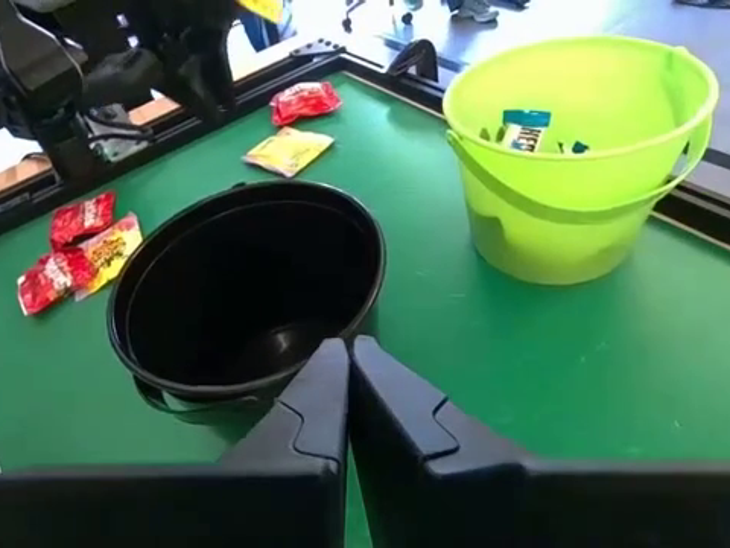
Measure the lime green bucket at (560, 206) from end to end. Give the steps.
Physical span ≈ 15.8 cm
Endpoints: (565, 40), (620, 261)
Apparent span = √((620 − 565)² + (261 − 40)²) = 228 px
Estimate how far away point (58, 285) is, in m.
0.449
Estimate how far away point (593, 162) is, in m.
0.253
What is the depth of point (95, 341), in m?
0.406
